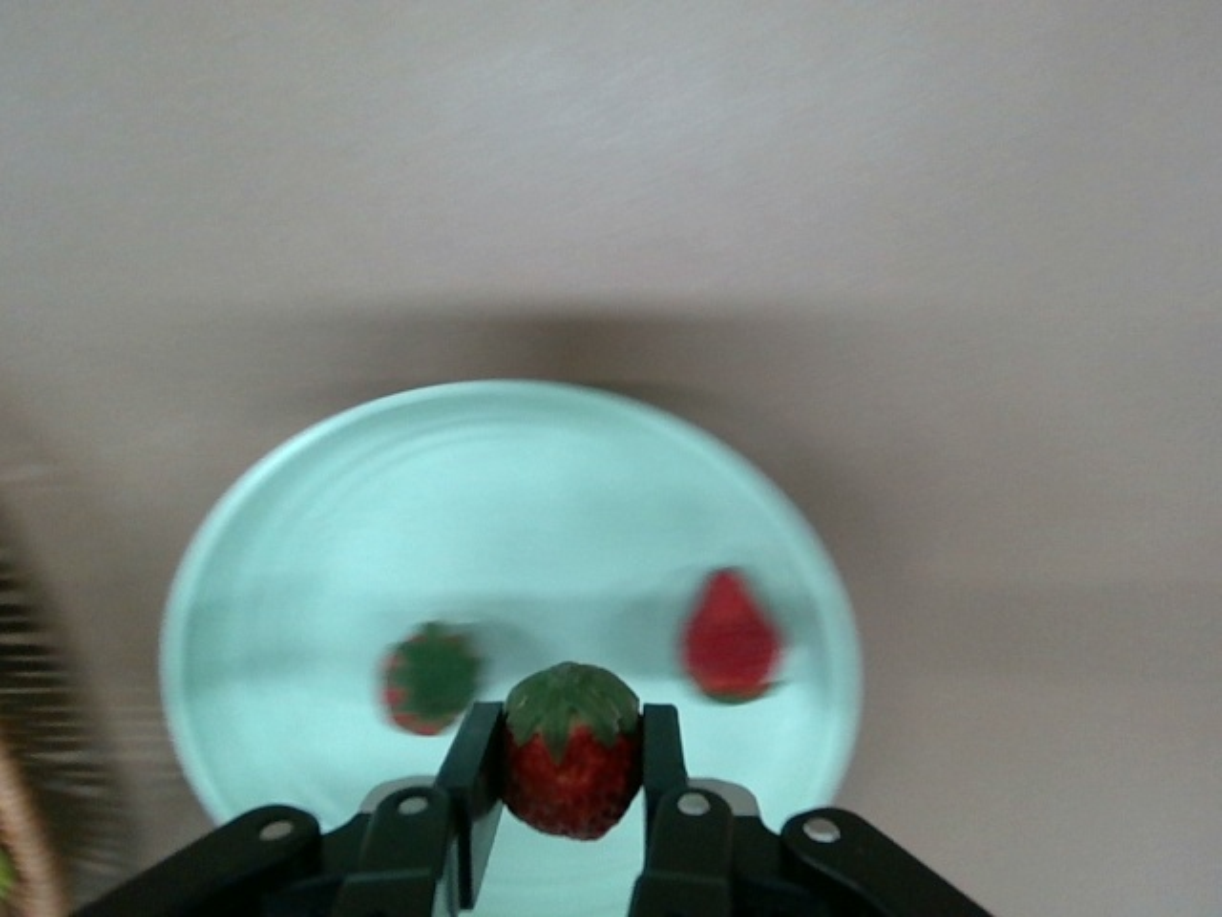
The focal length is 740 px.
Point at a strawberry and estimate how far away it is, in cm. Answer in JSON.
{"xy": [571, 751], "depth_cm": 13.7}
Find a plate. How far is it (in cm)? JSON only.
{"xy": [289, 556], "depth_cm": 21.5}
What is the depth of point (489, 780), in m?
0.145
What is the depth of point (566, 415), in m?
0.199
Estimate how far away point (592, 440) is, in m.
0.206
